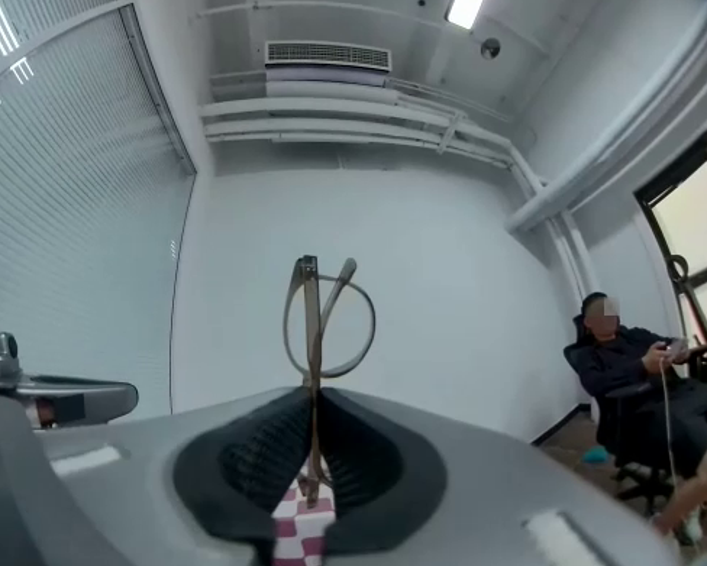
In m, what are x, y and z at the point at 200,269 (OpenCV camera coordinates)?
(-0.983, -0.085, 1.202)

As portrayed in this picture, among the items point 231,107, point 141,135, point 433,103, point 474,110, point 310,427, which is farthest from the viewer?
point 474,110

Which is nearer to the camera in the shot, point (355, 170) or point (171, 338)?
point (171, 338)

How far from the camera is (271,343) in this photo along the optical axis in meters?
1.174

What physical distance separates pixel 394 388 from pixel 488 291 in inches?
42.23

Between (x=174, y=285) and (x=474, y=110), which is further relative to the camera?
(x=474, y=110)

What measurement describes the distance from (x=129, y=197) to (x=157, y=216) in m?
0.196

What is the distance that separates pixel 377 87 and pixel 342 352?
6.066 feet

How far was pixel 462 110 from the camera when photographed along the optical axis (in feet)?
5.727

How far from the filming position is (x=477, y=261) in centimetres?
172.2

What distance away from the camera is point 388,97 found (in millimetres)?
1336

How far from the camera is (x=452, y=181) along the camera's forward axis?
6.574 ft

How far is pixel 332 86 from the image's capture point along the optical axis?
1.200 metres

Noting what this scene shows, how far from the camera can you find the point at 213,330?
1111 mm

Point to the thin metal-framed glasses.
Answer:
[319, 313]

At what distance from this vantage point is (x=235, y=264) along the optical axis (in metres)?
1.273

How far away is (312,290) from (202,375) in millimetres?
1330

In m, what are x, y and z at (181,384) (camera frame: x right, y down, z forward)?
(-0.811, 0.502, 0.803)
